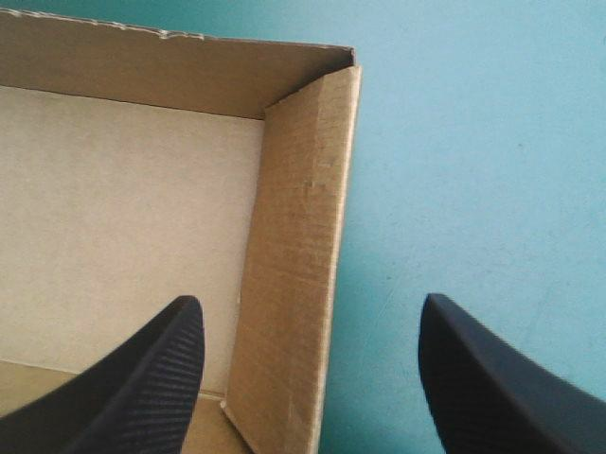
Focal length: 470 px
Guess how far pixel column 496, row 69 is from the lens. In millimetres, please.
Roughly 300 mm.
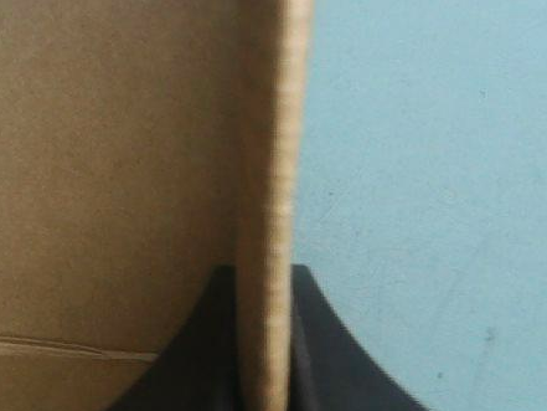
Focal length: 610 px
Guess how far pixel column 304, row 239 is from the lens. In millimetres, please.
Roughly 360 mm.
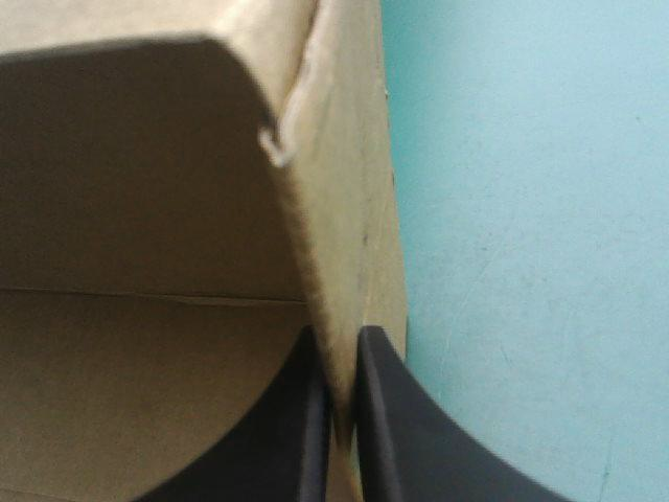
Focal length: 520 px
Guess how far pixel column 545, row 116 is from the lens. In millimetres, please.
Roughly 303 mm.
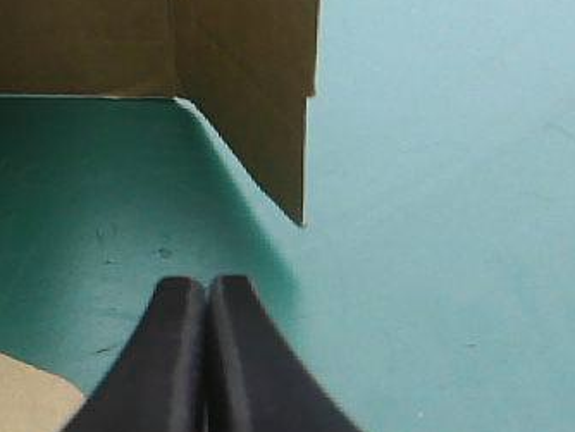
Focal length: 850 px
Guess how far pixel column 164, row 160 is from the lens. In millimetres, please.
Roughly 331 mm.
